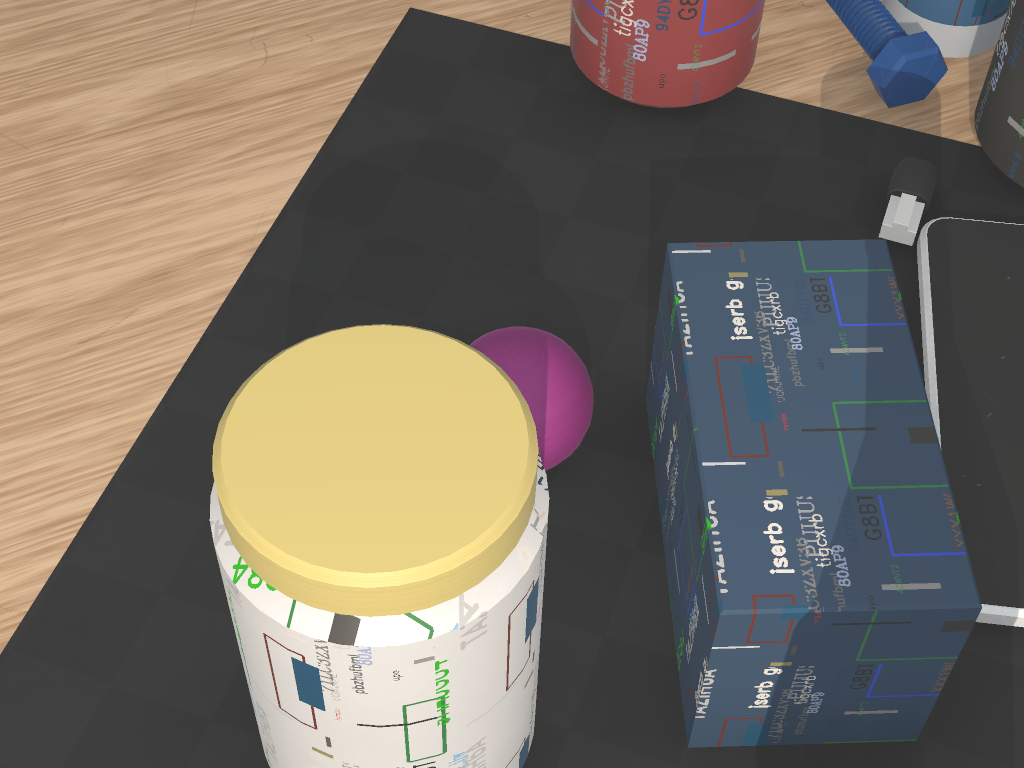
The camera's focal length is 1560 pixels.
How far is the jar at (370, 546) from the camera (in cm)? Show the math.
Physical span ≈ 6.9 cm
Endpoints: (214, 546), (545, 546)
Apparent span = 545 − 214 = 331 px
Depth = focal length × physical span ÷ apparent span = 1560 × 6.9 ÷ 331 = 32.5 cm
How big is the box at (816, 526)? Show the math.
Physical span ≈ 13.6 cm
Endpoints: (782, 241), (842, 742)
Apparent span = √((842 − 782)² + (742 − 241)²) = 505 px
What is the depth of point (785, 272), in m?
0.43
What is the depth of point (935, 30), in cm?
58.6
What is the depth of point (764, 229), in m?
0.54
